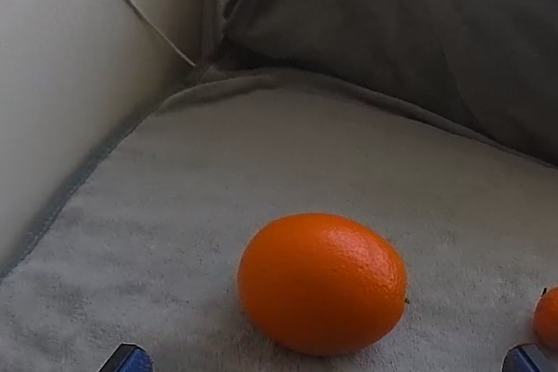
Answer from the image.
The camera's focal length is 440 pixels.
Does the large orange at (322, 285) have a width larger than 30 mm? Yes or no?
Yes
Let me know the depth of the large orange at (322, 285).
170 mm
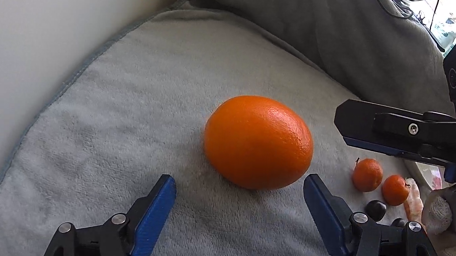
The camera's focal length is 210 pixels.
Let me know the depth of the large orange at (258, 143).
112 mm
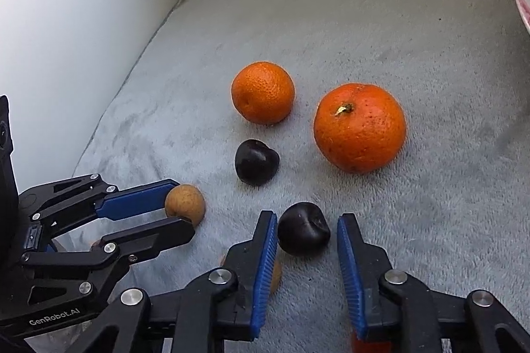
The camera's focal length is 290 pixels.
Let me know the depth of the orange at (263, 88).
153 mm
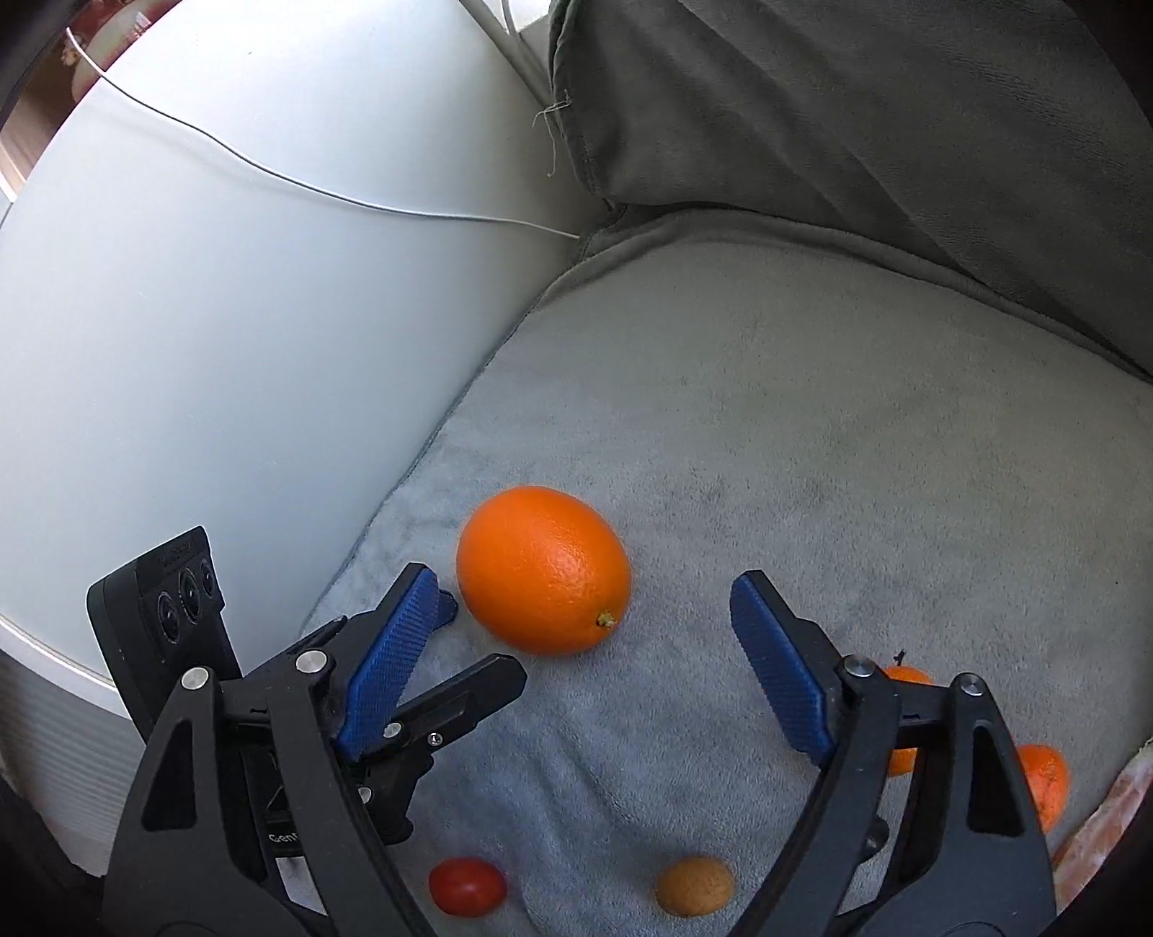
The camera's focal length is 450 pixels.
Let me know the depth of the large orange at (542, 567).
147 mm
